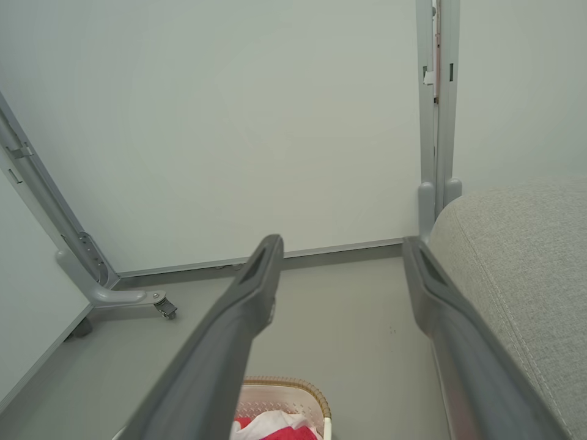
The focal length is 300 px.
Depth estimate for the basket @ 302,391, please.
Its depth is about 43.6 centimetres.
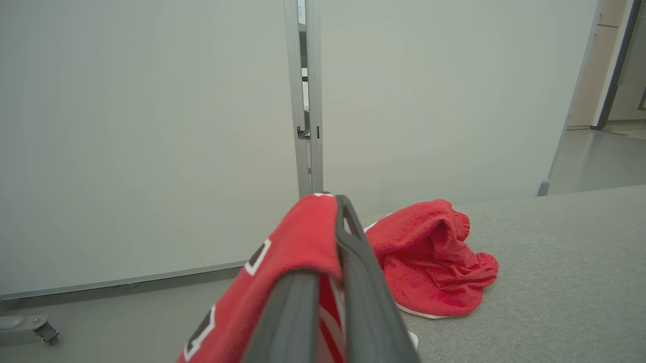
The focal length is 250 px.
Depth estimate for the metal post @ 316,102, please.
Its depth is about 68.2 centimetres.
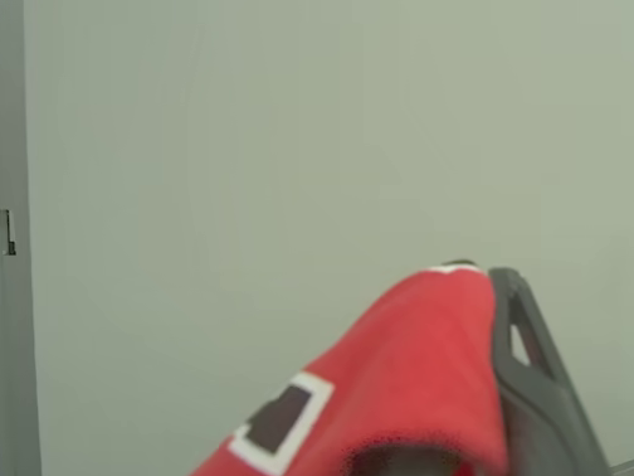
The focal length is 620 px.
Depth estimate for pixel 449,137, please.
Its depth is about 60.1 centimetres.
